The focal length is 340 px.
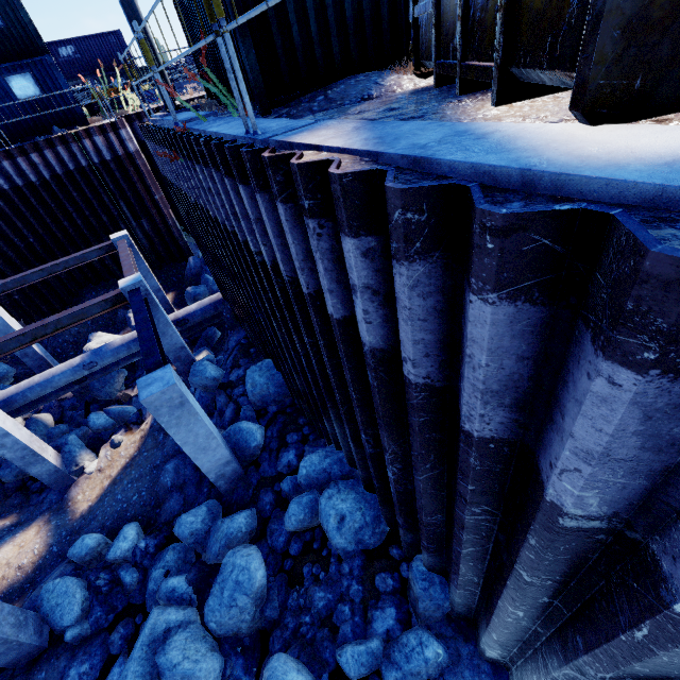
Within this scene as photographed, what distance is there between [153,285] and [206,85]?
1123 centimetres

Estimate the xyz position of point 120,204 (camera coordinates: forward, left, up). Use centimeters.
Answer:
(1608, 1038, 641)

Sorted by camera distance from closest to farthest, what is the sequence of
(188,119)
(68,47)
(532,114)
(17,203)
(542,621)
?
(532,114) → (542,621) → (188,119) → (17,203) → (68,47)

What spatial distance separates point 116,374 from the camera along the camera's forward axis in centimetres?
1321

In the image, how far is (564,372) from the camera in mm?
1312

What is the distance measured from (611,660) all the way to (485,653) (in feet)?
10.6

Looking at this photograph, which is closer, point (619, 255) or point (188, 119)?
point (619, 255)

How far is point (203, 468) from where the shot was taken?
6996 mm

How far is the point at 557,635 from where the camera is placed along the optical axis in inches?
97.0

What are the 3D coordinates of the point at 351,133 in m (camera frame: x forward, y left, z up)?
(2.45, -0.08, 1.49)

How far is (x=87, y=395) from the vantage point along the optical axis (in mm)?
13125

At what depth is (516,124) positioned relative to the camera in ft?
5.82

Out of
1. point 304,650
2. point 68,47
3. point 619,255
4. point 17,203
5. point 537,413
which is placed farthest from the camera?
point 68,47

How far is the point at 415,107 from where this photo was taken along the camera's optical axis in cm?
283

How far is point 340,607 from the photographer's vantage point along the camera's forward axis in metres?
5.12

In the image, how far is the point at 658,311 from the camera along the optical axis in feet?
2.75

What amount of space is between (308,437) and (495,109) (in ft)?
22.9

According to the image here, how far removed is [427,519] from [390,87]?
4.85m

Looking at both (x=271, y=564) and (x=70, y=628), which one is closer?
(x=271, y=564)

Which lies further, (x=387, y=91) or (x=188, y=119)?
(x=188, y=119)

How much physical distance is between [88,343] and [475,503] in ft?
54.7

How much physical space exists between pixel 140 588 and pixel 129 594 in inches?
10.3

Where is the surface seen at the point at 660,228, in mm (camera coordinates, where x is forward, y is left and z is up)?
(928, -875, 303)
